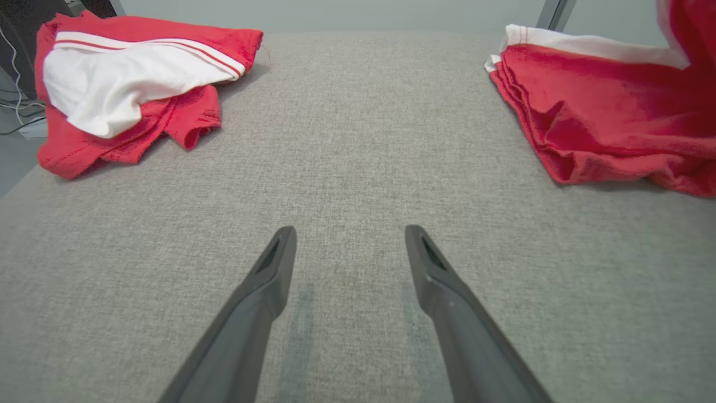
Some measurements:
What is the distance between the camera and the point at <377, 352>? (in inches) A rough figure will do.
5 inches

What is the distance between the camera and the point at <129, 208>? (in inches) A rough figure will do.
6 inches

What is the distance between the camera and the point at <72, 284>? (in inches) A rough figure will do.
5 inches

What is the distance between the camera and the point at <588, 152>? (in inches) A rough figure will do.
6 inches

What is the distance between the camera and the point at <74, 233>? (in inches) A rough figure will do.
6 inches

What is the distance between the camera and the point at <210, 32>? (in inches) A rough figure will do.
10 inches

